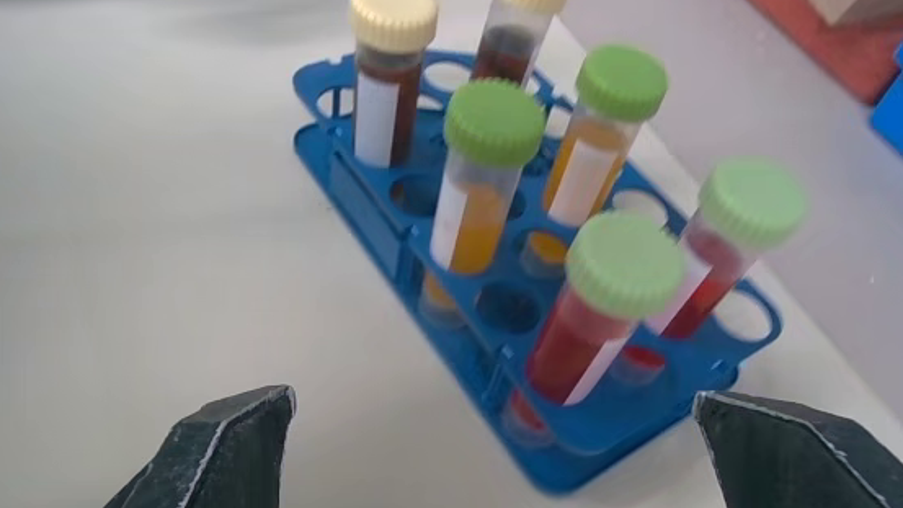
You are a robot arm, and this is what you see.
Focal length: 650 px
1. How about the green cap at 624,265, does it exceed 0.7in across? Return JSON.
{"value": true}
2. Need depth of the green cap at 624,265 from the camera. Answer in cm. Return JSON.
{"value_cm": 19.2}
